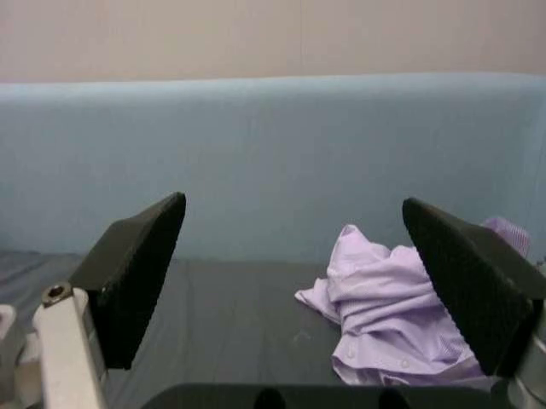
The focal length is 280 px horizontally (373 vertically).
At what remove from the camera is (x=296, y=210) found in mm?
776

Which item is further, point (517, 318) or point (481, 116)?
point (481, 116)

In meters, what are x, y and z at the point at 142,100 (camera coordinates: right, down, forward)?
(-0.343, -0.208, 0.741)

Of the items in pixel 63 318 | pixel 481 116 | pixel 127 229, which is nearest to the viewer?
pixel 63 318

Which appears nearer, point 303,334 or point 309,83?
point 303,334

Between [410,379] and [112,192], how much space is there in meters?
0.80

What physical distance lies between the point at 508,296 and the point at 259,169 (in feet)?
2.27

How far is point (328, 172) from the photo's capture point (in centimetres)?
74.4

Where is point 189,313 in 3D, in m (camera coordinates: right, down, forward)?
(-0.162, 0.162, 0.557)

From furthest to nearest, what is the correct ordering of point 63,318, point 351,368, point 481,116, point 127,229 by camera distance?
point 481,116 → point 351,368 → point 127,229 → point 63,318

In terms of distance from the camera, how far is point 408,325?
41.4 cm

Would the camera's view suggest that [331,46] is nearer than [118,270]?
No

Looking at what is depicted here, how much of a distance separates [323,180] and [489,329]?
26.61 inches

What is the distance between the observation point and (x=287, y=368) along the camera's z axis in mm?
444

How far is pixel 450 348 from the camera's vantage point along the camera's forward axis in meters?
0.37

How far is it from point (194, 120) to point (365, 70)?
50.6cm

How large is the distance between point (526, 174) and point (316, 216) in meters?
0.53

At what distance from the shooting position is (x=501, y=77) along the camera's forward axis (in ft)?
2.24

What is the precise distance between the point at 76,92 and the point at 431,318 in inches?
36.14

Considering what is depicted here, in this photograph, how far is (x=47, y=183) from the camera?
2.660 ft

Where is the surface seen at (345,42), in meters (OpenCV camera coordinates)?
(0.215, -0.354, 0.809)

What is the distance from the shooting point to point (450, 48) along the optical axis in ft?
2.60

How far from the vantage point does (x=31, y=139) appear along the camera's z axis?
78.5cm
